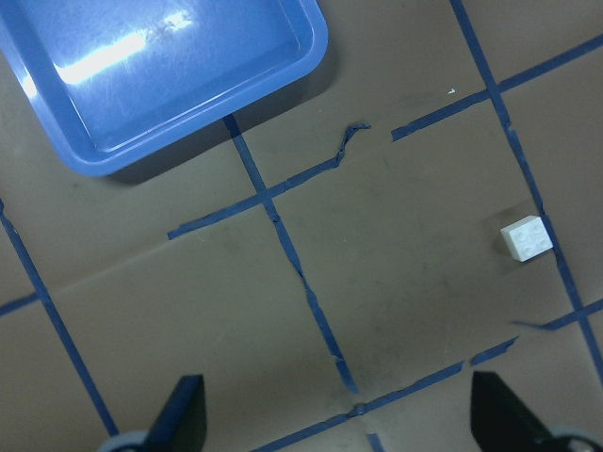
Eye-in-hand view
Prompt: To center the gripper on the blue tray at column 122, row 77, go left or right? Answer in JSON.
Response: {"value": "left"}

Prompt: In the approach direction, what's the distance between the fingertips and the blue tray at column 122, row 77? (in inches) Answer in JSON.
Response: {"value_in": 10.8}

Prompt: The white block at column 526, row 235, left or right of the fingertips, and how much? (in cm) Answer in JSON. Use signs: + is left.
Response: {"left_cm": -19.3}

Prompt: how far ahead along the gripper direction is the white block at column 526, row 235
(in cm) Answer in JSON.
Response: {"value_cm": 25.0}

